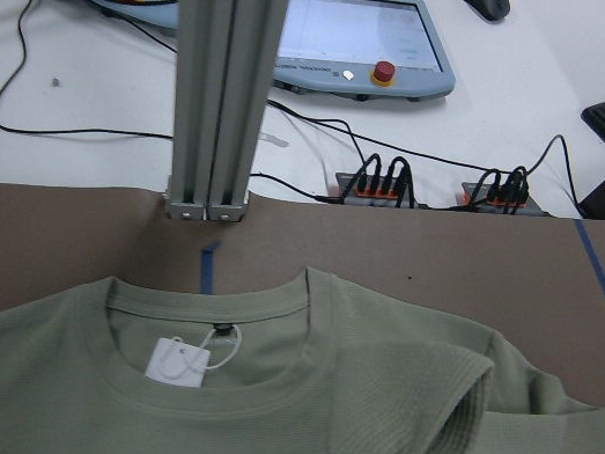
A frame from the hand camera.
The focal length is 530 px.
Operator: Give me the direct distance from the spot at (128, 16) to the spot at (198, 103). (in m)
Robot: 0.465 m
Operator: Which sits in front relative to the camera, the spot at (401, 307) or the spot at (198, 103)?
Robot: The spot at (198, 103)
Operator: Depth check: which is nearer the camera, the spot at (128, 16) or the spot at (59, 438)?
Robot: The spot at (59, 438)
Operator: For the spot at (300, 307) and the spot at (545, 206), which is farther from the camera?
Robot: The spot at (545, 206)
